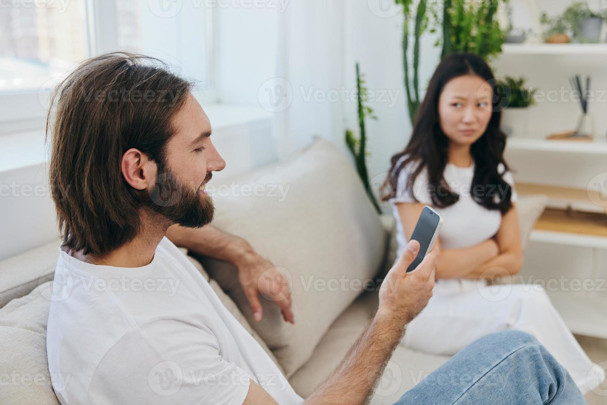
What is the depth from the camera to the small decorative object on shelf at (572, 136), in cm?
211.5
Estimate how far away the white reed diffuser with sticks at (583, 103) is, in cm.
213.3
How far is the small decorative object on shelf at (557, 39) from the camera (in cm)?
204.5
